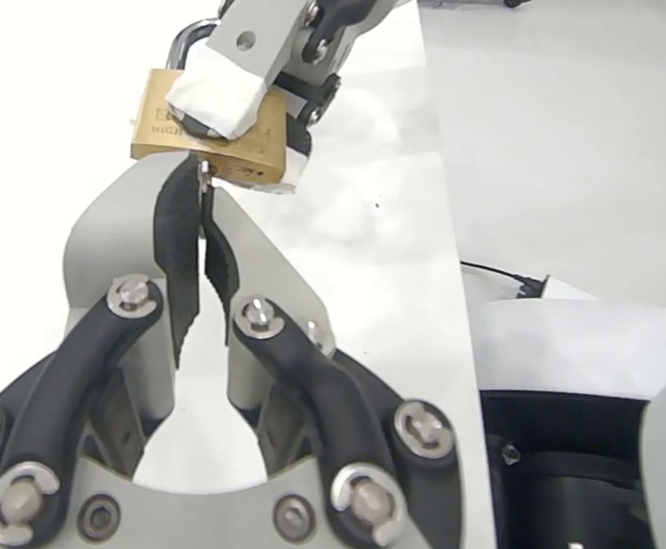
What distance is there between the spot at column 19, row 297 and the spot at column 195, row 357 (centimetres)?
13.6
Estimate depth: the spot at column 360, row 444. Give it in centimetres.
7.4
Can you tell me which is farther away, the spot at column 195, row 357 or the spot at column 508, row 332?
spot at column 508, row 332
